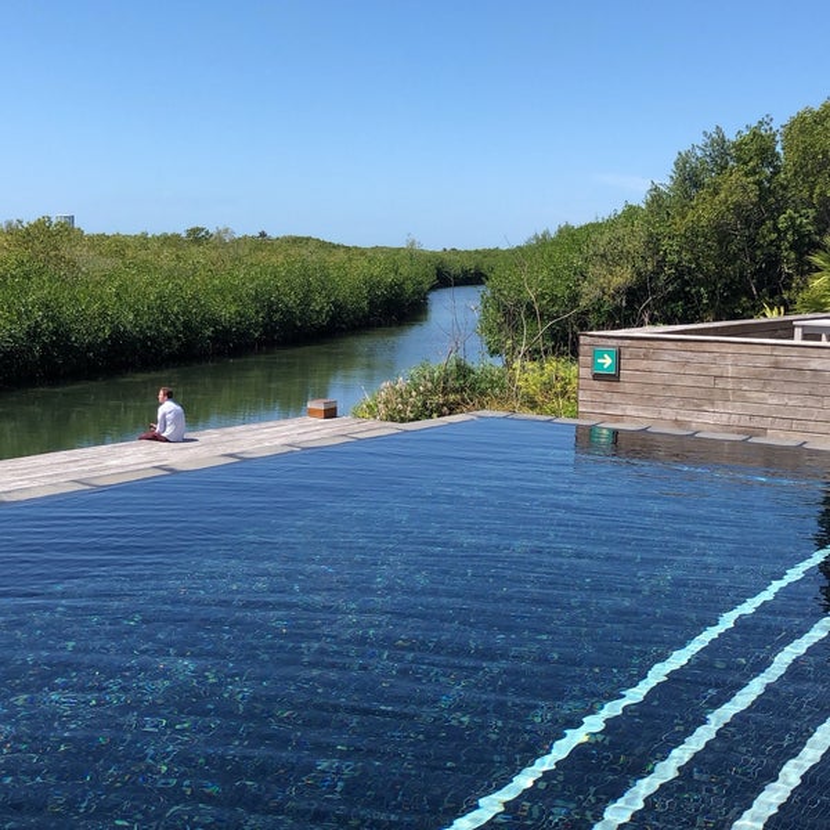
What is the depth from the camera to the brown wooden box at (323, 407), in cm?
1400.0
